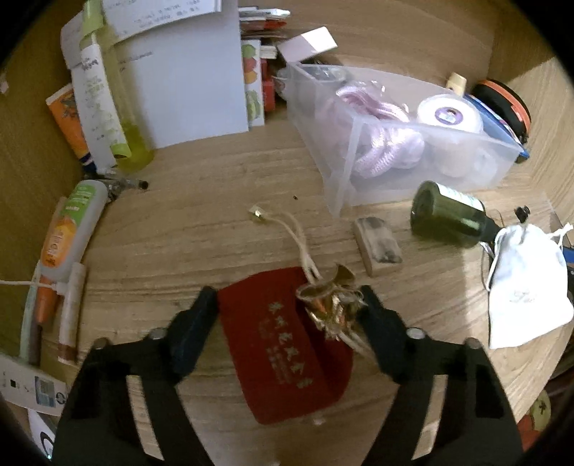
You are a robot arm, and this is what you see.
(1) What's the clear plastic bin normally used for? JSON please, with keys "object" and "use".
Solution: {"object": "clear plastic bin", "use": "storing and organizing loose items"}
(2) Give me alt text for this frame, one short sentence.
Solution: Black gripper fingers reach toward a red drawstring pouch on a cluttered wooden surface.
(3) Need to know if the spot at pixel [324, 399] is further from the camera than the white round tape roll at [448, 114].
Solution: No.
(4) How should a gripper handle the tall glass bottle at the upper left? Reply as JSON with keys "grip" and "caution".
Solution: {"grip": "close gently around the body and keep it upright", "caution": "glass can slip or break, so avoid hard squeezing and knocks"}
(5) How much distance separates the camera from the spot at pixel [187, 281]?
Solution: Close to 12.7cm.
